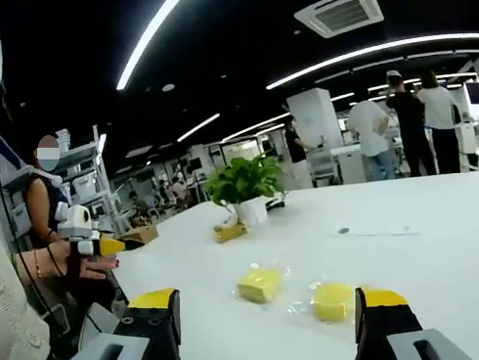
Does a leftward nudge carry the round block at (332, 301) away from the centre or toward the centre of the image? Toward the centre.
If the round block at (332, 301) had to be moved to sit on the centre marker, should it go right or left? Left.
